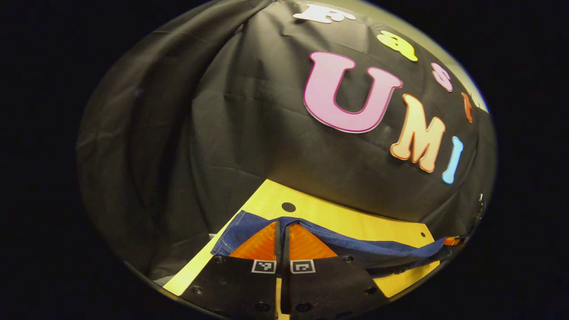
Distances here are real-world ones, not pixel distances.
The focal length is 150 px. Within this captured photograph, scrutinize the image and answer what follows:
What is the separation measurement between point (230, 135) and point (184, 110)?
284mm

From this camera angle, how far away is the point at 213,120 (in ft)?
1.840

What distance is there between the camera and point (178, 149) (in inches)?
22.30

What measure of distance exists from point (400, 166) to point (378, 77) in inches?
15.53

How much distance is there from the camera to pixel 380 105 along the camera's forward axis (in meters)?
0.370

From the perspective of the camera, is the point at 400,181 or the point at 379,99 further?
the point at 400,181

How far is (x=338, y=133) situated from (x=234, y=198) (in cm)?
61.0

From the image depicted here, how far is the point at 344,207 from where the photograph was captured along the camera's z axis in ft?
1.896

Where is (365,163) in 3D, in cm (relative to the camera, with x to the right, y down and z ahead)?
(30.6, 0.6, 48.1)

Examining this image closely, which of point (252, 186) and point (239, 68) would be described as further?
point (252, 186)

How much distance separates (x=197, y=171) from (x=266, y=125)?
1.562ft

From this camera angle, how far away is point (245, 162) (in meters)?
0.616

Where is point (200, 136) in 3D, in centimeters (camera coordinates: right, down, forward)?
(-40.4, -14.1, 58.8)

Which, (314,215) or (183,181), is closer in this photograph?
(314,215)

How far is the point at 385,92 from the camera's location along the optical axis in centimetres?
34.4

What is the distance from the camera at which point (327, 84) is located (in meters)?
0.397

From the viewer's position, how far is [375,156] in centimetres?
45.7
